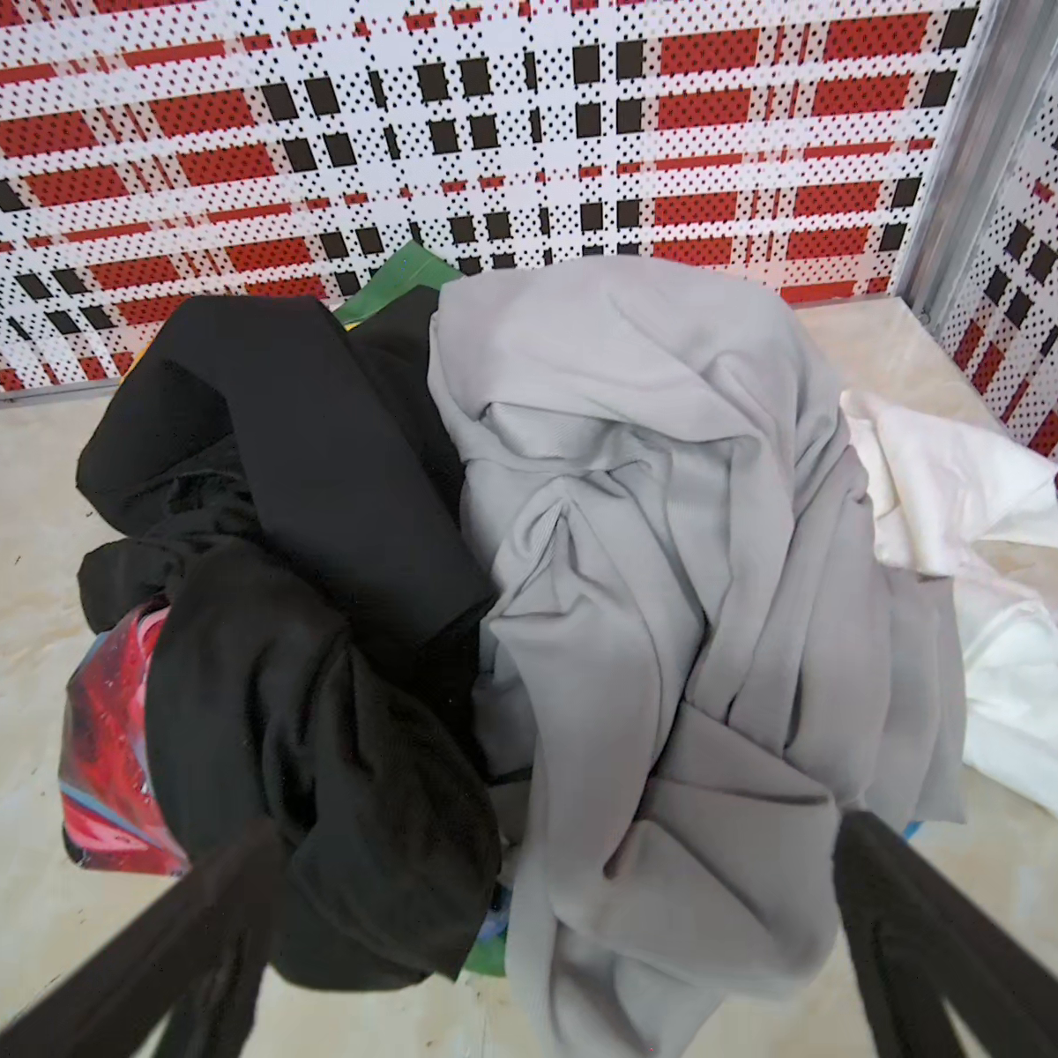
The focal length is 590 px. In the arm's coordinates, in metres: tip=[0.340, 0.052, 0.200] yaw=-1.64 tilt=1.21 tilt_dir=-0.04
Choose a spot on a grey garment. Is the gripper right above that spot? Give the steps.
Grey garment: pixel (722, 689)
Going straight down, the gripper lands at: (592, 978)
Offset right in the image ≈ 0.048 m
Offset up in the image ≈ 0.068 m
Image right, in the arm's axes = (cos(yaw), sin(yaw)) = (cos(-1.64), sin(-1.64)) = (-0.069, -0.998)
Image up, in the arm's axes = (-sin(yaw), cos(yaw)) = (0.998, -0.069)
Move = offset right × image right + offset up × image up = 0.048 × (-0.069, -0.998) + 0.068 × (0.998, -0.069) = (0.065, -0.053) m
Goal = tip + move = (0.340, 0.052) + (0.065, -0.053) = (0.405, -0.001) m
Length of the move = √(0.065² + (-0.053)²) = 0.084 m
Lined up (within 0.02 m)? 0.084 ≥ 0.02, so no
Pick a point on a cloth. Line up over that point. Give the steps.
Cloth: pixel (269, 460)
Going straight down, the gripper lands at: (592, 978)
Offset right in the image ≈ -0.131 m
Offset up in the image ≈ 0.165 m
Image right, in the arm's axes = (cos(yaw), sin(yaw)) = (cos(-1.64), sin(-1.64)) = (-0.069, -0.998)
Image up, in the arm's axes = (-sin(yaw), cos(yaw)) = (0.998, -0.069)
Move = offset right × image right + offset up × image up = -0.131 × (-0.069, -0.998) + 0.165 × (0.998, -0.069) = (0.174, 0.119) m
Goal = tip + move = (0.340, 0.052) + (0.174, 0.119) = (0.514, 0.171) m
Length of the move = √(0.174² + 0.119²) = 0.211 m
Lined up already (within 0.02 m)? 0.211 ≥ 0.02, so no
